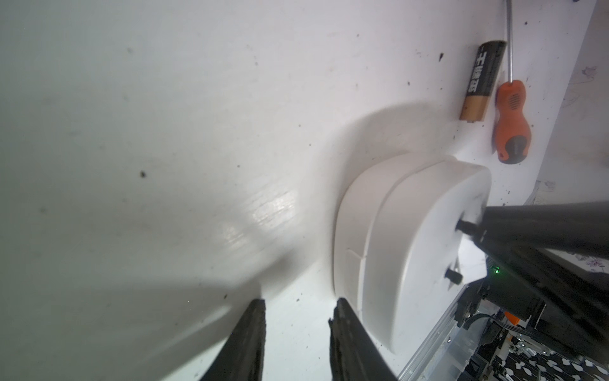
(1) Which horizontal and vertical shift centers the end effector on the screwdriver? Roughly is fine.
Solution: Right by 8 inches; up by 2 inches.
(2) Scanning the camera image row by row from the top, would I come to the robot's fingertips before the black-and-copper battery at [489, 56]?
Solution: No.
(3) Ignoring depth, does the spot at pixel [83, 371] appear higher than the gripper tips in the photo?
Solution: No.
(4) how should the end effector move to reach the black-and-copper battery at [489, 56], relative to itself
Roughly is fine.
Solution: Right by 5 inches; up by 4 inches; forward by 4 inches.
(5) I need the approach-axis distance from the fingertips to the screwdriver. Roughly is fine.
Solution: 5 inches.
